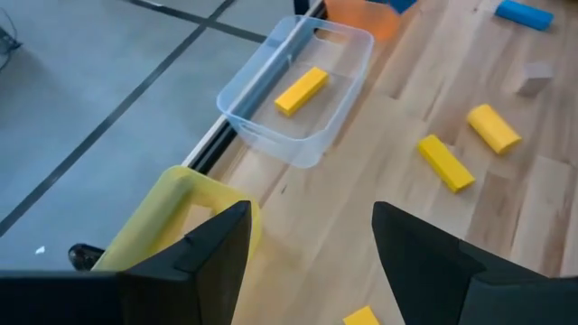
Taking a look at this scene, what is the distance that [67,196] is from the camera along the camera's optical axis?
1485 mm

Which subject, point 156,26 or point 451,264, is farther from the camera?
point 156,26

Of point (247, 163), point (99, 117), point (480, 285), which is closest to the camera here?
point (480, 285)

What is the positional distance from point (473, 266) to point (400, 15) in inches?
21.75

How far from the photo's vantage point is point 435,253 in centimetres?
6.9

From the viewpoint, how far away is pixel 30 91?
193.8cm

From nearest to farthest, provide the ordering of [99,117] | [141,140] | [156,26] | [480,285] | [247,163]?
[480,285], [247,163], [141,140], [99,117], [156,26]

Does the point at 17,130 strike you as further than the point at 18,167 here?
Yes

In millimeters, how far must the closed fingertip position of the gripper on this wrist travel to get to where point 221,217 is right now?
37

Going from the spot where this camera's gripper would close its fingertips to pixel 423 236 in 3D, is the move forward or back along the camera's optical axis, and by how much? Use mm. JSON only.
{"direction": "back", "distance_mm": 33}

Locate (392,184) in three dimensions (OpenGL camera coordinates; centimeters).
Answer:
(12.6, -2.4, -36.2)

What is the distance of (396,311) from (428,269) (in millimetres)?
264

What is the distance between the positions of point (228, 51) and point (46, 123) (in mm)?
1196

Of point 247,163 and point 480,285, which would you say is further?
point 247,163

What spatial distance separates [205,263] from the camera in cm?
6.3

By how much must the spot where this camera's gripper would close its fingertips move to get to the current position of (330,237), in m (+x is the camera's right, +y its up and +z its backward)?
(0.035, -0.065, -0.230)

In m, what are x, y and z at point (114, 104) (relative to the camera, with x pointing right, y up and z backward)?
(-1.080, 0.373, -1.774)

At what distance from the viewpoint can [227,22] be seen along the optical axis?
2032 millimetres

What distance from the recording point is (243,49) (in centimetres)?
185.5

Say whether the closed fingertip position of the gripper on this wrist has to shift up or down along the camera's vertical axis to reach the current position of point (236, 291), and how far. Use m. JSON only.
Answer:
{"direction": "down", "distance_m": 0.019}

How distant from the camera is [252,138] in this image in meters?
0.383

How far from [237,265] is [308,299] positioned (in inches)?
9.92

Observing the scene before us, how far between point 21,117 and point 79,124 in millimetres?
446

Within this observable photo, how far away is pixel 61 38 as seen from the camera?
7.248ft

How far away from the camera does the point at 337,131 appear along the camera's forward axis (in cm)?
39.8

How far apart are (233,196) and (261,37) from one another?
5.879ft

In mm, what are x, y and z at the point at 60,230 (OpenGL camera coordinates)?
(-1109, -314, -1389)
